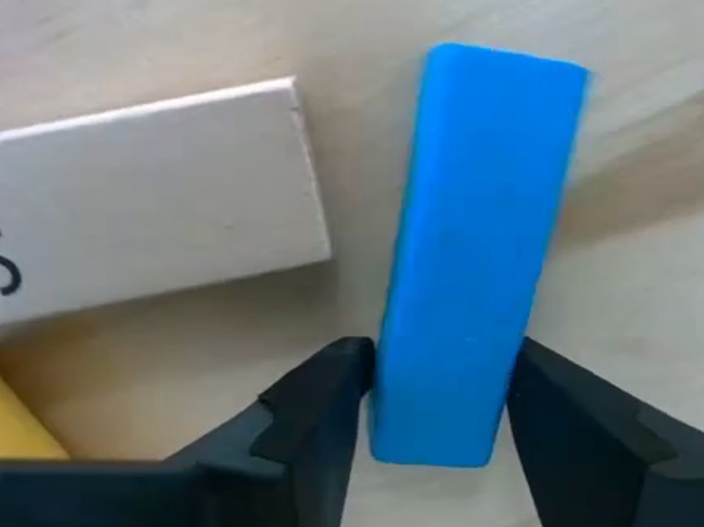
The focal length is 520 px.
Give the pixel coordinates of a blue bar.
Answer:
(483, 236)

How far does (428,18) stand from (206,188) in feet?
0.151

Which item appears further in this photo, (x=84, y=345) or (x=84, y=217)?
(x=84, y=345)

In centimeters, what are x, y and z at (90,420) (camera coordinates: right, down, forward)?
(-5.3, 3.2, 10.9)

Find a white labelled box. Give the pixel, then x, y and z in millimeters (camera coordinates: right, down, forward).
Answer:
(85,204), at (-40, -9, 82)

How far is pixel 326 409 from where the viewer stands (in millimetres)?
71

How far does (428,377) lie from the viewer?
91mm

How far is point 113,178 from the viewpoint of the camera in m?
0.081

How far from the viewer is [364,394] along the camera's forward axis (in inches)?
4.10

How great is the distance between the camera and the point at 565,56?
3.45 inches

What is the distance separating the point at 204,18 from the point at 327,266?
46 millimetres

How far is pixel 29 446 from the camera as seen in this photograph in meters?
0.096

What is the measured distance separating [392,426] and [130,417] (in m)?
0.054

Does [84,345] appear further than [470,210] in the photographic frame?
Yes

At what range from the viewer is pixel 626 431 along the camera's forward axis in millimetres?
64

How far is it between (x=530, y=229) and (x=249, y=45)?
5.5 centimetres

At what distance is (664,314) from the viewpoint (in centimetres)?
10.3

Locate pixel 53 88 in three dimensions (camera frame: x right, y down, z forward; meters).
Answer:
(-0.049, -0.029, 0.090)
